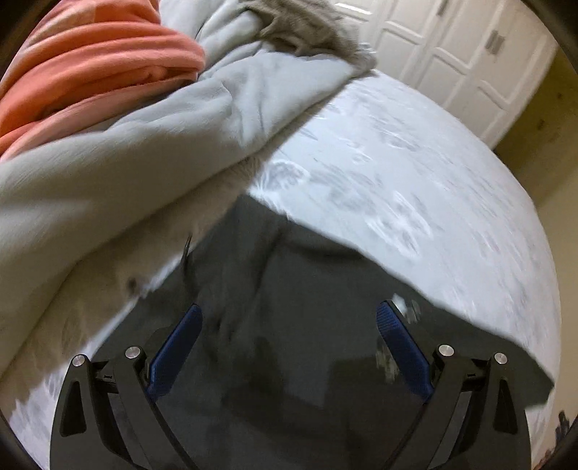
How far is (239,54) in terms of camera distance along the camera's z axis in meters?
0.37

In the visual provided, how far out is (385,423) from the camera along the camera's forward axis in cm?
13.8

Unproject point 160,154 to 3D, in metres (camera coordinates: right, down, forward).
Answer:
(-0.113, -0.072, 0.166)

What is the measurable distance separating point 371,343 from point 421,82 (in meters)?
1.86

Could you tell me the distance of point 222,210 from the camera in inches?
9.33

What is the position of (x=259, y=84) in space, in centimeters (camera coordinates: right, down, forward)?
(-5.0, -25.4, 31.3)

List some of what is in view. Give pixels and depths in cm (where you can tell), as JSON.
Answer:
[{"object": "orange blanket", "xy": [90, 60]}, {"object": "grey blanket", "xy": [126, 152], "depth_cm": 13.3}, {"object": "pale patterned bed sheet", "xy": [397, 173], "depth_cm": 34.8}]

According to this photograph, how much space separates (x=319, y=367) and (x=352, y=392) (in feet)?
0.14

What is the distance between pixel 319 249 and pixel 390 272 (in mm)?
85

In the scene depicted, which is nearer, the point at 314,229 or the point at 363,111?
the point at 314,229

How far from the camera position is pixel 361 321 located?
7.47 inches

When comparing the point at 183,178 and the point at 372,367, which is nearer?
the point at 372,367

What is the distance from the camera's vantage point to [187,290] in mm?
167

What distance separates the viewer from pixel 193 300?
162 millimetres

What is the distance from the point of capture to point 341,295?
19.8 centimetres

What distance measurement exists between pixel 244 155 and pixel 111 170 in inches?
6.38

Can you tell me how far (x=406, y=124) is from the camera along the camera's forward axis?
497mm

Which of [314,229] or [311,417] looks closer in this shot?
[311,417]
